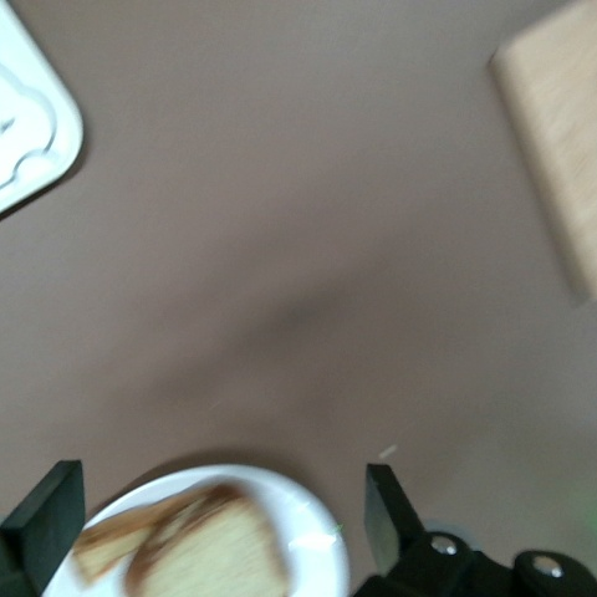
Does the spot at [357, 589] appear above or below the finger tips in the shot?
below
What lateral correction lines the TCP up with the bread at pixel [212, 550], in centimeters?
2.0 cm left
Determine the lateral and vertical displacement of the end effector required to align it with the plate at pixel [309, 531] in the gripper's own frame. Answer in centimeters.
5.0 cm right; 14.3 cm down
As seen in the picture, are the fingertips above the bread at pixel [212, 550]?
yes
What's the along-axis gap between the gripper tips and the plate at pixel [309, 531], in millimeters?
~192 mm
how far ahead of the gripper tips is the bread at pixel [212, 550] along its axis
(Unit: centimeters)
~14.0 cm
